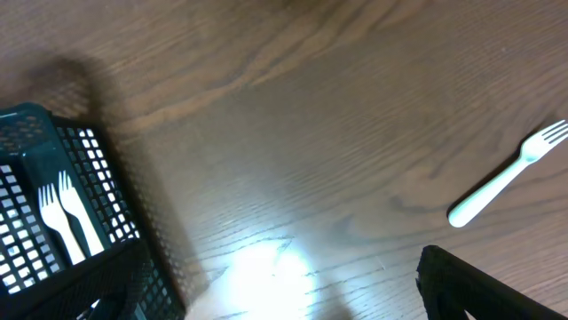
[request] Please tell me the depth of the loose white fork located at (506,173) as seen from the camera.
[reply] 32.3 centimeters
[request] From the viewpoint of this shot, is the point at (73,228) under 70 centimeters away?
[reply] yes
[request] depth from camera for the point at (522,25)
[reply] 31.1 centimeters
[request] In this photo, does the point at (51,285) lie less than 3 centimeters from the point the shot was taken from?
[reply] no
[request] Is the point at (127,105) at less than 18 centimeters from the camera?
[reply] no
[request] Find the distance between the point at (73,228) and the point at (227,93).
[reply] 24.2 centimeters
